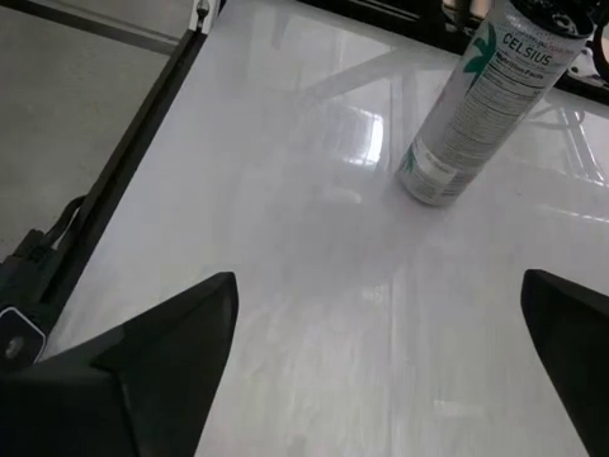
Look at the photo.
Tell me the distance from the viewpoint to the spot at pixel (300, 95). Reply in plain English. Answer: The depth of the spot at pixel (300, 95) is 0.380 meters.
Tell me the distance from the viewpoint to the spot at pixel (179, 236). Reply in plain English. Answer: The depth of the spot at pixel (179, 236) is 0.276 meters.
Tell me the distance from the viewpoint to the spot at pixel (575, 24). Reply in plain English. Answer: The depth of the spot at pixel (575, 24) is 0.195 meters.
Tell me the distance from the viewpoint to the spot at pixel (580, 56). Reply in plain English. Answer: The depth of the spot at pixel (580, 56) is 0.490 meters.
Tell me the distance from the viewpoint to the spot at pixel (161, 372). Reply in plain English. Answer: The depth of the spot at pixel (161, 372) is 0.076 meters.
